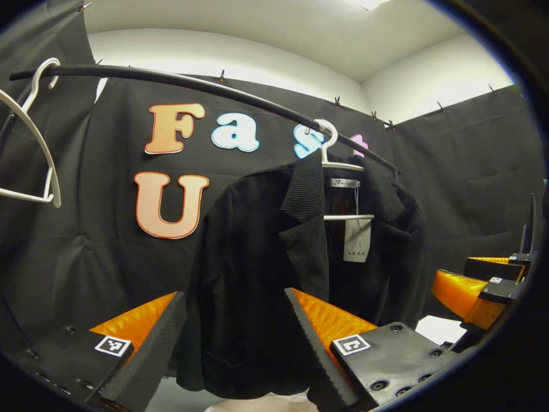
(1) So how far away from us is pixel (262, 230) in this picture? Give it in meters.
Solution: 0.311 meters.
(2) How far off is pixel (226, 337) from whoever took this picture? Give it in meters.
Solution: 0.298 meters.
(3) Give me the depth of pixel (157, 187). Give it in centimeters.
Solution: 77.1 centimeters.
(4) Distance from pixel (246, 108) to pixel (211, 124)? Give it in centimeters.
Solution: 20.0 centimeters.
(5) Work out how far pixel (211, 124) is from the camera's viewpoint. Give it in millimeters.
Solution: 870 millimeters.
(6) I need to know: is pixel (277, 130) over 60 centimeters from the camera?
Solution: Yes.
